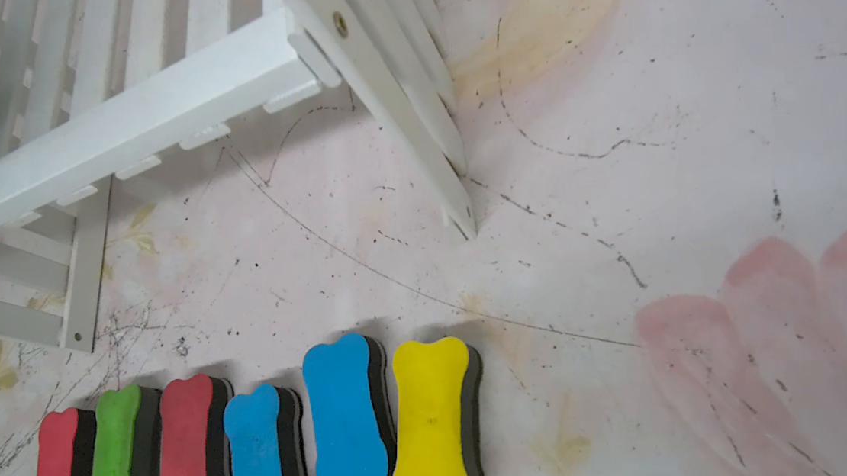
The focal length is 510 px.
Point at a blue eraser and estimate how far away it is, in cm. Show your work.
Location: (344, 370)
Edge pixels: (312, 421), (387, 411)
Apparent size = √((387 − 312)² + (421 − 411)²) = 76 px
True size ≈ 3.9 cm
Depth = focal length × true size ÷ apparent size = 510 × 3.9 ÷ 76 = 26.2 cm
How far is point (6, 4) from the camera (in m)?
0.272
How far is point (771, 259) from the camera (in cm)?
20.4
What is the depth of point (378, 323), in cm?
27.5
